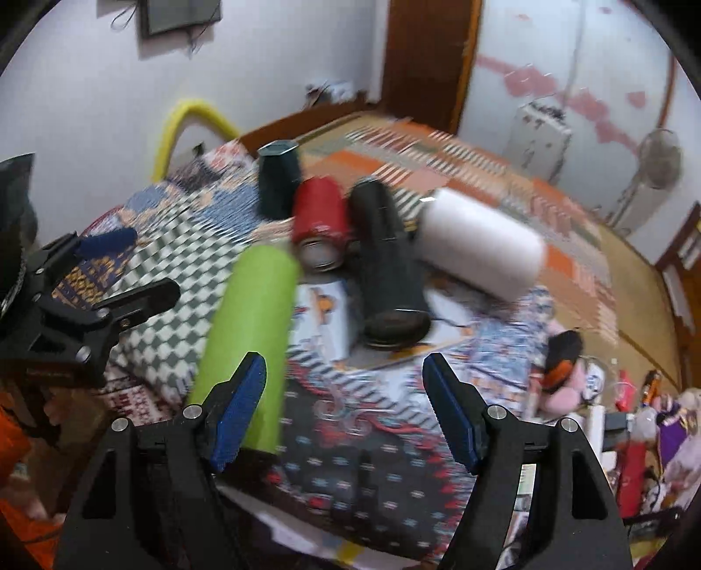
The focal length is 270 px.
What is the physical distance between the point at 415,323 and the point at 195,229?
0.305 m

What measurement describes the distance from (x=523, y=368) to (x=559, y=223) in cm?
84.2

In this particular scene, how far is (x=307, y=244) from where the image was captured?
247 mm

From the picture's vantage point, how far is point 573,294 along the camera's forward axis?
52.7cm

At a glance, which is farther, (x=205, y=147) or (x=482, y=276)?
(x=205, y=147)

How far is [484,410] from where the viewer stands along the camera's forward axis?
0.236ft

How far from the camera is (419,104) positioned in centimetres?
212.3

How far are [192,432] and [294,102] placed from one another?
204.6 centimetres

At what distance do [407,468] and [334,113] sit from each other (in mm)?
1305

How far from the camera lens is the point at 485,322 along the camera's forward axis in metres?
0.253

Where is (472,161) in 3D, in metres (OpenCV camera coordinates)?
(0.529, -0.529, 0.923)

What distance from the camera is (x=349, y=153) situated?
2.849 feet

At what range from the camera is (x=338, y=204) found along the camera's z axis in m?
0.277

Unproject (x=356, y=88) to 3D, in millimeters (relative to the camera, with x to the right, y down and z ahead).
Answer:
(126, -1923, 2043)

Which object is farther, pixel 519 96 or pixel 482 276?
pixel 519 96

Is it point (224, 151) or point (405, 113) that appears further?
point (405, 113)

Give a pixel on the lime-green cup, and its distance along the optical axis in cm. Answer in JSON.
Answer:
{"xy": [250, 333], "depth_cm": 17.5}

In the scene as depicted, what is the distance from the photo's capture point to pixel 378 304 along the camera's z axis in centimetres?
19.3
